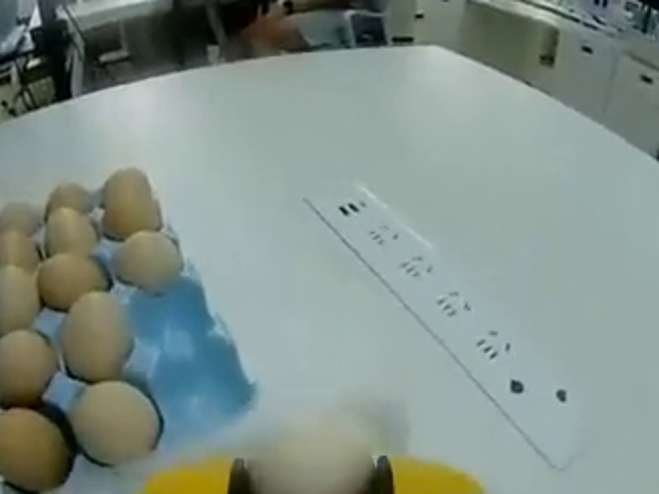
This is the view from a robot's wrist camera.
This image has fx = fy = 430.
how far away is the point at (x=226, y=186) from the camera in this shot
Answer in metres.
Roughly 0.38 metres.

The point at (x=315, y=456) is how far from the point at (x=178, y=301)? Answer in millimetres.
Roughly 165 millimetres.

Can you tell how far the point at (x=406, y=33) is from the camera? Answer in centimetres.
Roughly 315 centimetres.

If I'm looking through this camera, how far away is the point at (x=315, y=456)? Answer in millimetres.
Roughly 100 millimetres.

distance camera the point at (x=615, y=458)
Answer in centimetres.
Roughly 19 centimetres.

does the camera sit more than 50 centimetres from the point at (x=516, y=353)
No.

